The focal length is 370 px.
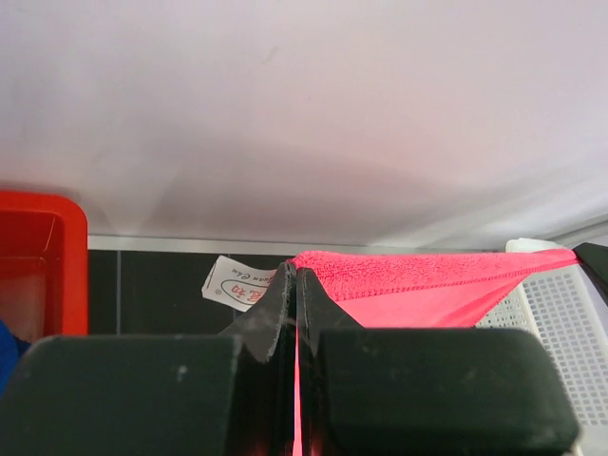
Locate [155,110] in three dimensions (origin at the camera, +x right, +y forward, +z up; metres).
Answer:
(-0.078, 0.194, 0.062)

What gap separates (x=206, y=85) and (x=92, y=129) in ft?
0.226

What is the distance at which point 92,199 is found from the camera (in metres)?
0.264

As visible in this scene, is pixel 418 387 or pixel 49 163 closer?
pixel 418 387

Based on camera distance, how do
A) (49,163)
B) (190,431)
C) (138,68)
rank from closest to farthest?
(190,431) → (138,68) → (49,163)

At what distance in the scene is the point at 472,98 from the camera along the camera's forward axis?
0.236 metres

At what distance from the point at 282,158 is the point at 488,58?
0.138 m

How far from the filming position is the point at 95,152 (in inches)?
8.51

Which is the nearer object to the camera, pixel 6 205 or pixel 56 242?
pixel 6 205

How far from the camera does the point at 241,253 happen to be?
0.394 m

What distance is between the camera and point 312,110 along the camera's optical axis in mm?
218

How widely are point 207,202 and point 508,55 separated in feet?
0.751

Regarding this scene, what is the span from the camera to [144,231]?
330 millimetres

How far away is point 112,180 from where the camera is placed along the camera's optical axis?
24.8 centimetres

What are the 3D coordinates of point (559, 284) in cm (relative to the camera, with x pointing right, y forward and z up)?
(46.4, 67.4, -9.9)

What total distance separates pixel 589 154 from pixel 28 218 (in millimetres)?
474

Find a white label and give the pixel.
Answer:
[237, 283]

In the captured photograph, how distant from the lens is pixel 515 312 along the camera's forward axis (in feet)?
1.683
